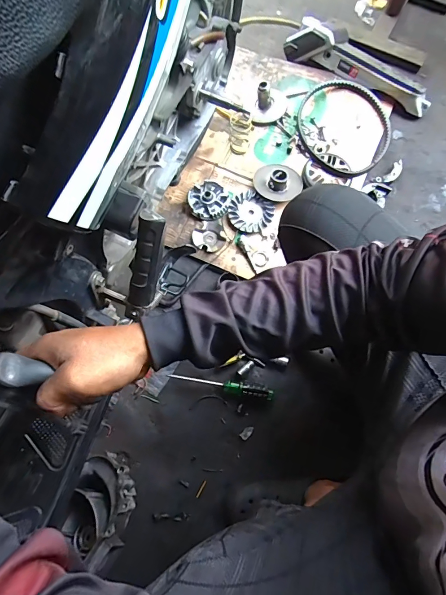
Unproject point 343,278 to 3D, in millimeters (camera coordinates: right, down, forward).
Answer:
(114, -17, 337)

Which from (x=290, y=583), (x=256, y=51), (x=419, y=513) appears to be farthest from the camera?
(x=256, y=51)

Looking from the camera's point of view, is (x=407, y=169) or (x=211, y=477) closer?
(x=211, y=477)

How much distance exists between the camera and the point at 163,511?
0.69m

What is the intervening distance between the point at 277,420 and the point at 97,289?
0.48 m

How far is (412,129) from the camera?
922 mm

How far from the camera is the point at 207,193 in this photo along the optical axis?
0.86 metres

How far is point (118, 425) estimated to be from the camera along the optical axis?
74.3cm

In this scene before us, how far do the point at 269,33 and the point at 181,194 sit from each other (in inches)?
21.92

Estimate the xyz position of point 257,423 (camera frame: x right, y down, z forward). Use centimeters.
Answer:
(7.3, 26.4, 74.9)

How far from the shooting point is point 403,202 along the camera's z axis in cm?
88.9

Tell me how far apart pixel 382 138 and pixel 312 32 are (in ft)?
1.14

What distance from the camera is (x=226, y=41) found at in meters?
0.67

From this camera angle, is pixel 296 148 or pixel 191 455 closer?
pixel 191 455

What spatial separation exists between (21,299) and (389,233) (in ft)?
1.36

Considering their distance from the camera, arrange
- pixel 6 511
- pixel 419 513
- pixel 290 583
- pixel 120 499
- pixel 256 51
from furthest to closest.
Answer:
pixel 256 51
pixel 120 499
pixel 6 511
pixel 290 583
pixel 419 513

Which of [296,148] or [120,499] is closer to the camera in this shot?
[120,499]

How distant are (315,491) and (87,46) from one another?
0.68m

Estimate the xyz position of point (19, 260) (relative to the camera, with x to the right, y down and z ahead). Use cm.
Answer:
(-17.7, -3.2, 31.2)

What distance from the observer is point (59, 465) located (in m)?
0.48

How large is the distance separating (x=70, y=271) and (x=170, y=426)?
464 mm

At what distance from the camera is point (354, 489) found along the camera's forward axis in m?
0.50

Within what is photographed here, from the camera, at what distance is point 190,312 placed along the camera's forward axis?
0.33m
